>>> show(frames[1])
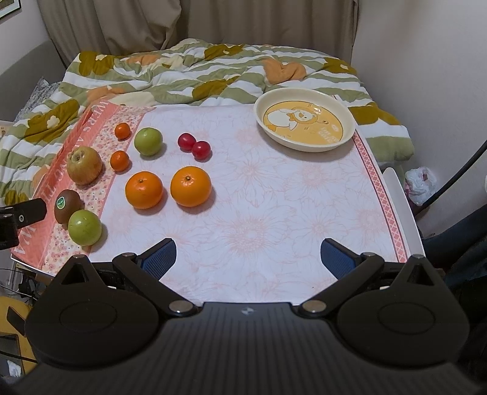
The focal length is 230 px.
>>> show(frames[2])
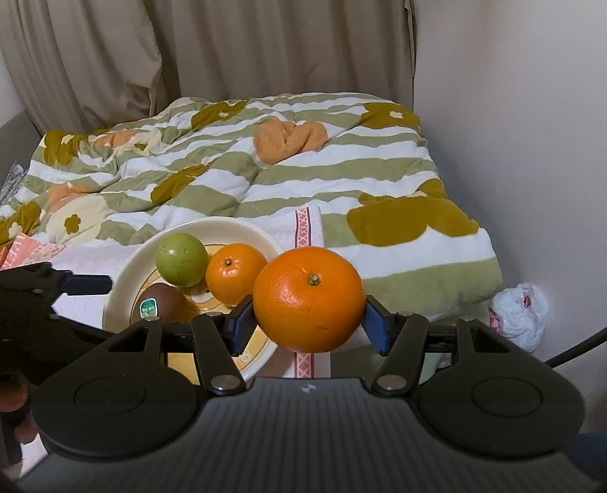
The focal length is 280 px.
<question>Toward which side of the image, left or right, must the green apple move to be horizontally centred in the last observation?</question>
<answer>right</answer>
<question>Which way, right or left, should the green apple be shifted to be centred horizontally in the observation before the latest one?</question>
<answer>right</answer>
